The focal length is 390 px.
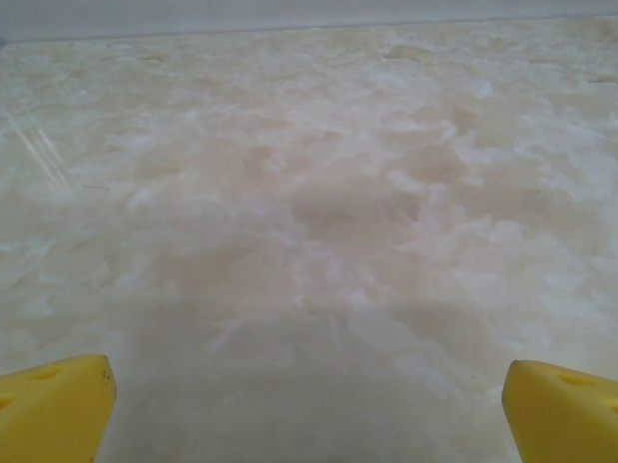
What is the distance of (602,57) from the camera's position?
0.325 metres

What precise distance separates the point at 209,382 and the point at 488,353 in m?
0.118

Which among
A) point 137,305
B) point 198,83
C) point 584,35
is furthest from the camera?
point 584,35

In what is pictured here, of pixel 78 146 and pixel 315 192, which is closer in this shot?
pixel 315 192

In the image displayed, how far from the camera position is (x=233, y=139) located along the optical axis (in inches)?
10.38

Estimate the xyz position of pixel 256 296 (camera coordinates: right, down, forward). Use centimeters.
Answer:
(-2.5, 3.1, 18.6)

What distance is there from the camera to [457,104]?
28.5 centimetres

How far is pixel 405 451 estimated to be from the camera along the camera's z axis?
14.3cm

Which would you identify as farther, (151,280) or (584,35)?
(584,35)

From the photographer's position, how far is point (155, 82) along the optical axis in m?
0.314

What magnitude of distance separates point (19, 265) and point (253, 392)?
0.467 ft

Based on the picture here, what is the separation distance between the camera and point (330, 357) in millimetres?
166

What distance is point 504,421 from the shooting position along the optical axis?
148 millimetres

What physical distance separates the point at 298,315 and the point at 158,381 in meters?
0.065

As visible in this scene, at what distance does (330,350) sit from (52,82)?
1.045ft

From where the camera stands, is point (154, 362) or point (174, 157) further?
point (174, 157)

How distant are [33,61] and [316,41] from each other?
0.252m

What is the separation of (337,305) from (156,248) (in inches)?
3.92

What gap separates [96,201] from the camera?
228 mm

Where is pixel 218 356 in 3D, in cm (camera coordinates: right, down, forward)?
(-3.9, 5.4, 16.7)

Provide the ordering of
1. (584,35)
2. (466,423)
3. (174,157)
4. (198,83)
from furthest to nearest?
(584,35)
(198,83)
(174,157)
(466,423)

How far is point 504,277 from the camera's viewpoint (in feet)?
0.623

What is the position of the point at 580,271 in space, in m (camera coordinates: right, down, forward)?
(0.133, 0.020, 0.191)
